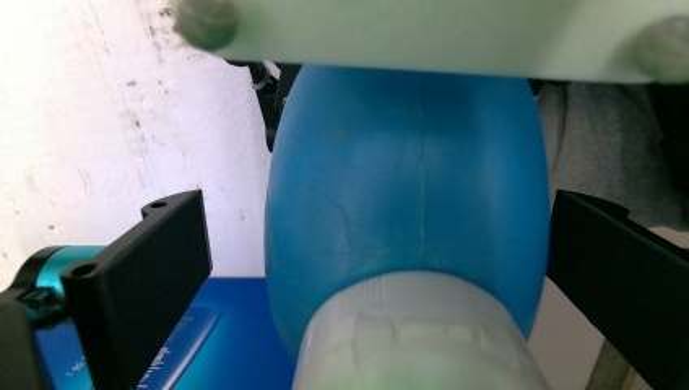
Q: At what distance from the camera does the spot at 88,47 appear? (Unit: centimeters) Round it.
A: It's about 27 centimeters away.
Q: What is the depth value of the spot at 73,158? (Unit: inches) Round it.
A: Somewhere near 12 inches.
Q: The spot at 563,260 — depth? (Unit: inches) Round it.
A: 4 inches, roughly.
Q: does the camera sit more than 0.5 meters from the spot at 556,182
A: no
